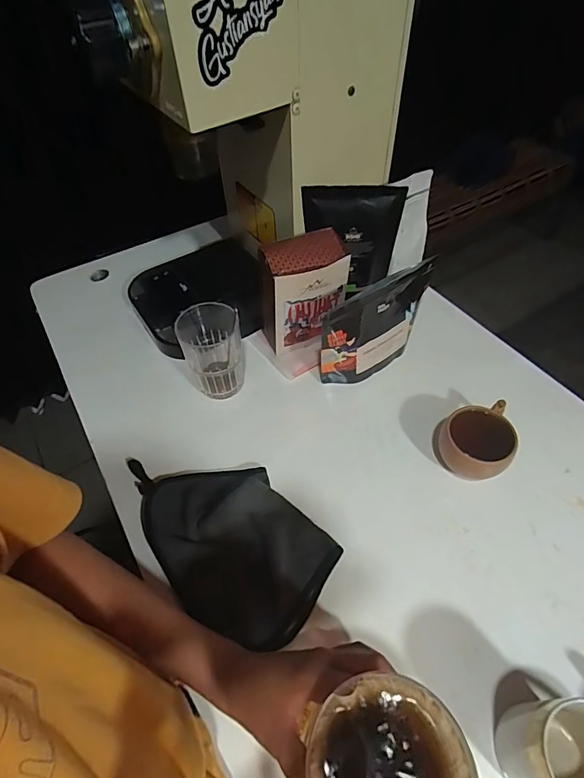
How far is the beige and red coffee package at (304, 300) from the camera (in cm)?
61.2
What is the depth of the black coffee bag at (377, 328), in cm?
58.6
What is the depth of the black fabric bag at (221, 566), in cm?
49.1
